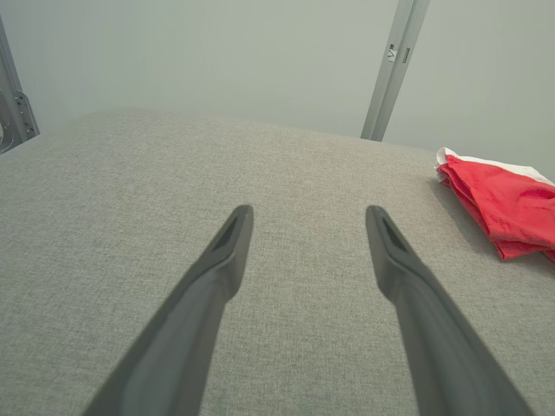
Input: Determine the distance from pixel (361, 192) to pixel (184, 218). Report lengths in inches. Just the number.
Output: 7.3
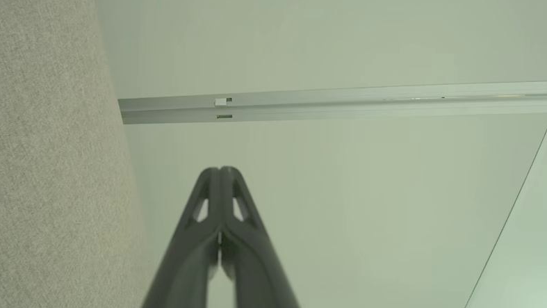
Input: Determine the distance from pixel (320, 188) to pixel (12, 302). Report lengths in inches. Just the number.
Output: 29.1
